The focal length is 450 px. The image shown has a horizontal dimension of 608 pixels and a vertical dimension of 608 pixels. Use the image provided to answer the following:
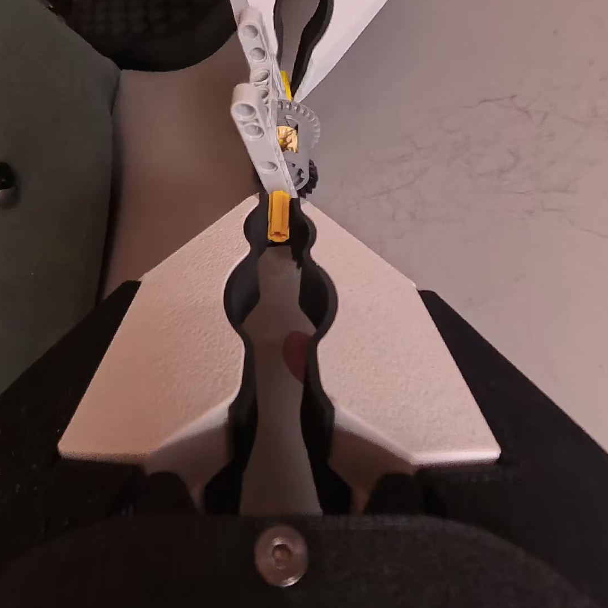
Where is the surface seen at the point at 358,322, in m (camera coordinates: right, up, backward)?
(0.010, -0.002, -0.088)

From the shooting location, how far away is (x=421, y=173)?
7.22 inches

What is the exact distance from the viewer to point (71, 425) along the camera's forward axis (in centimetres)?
6.9

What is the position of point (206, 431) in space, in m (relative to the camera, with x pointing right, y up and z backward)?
(-0.015, -0.018, -0.070)

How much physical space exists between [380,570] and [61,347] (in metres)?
0.061

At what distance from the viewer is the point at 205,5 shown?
24.3cm

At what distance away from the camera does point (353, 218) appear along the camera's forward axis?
0.192 metres

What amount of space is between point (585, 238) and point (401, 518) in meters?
0.136

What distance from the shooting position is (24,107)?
0.707 ft

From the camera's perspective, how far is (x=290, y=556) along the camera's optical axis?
0.058 meters

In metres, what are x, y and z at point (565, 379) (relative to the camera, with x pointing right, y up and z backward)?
(0.081, -0.021, -0.149)

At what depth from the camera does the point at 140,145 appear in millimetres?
263

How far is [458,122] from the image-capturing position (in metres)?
0.182

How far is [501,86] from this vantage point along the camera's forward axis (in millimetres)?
177
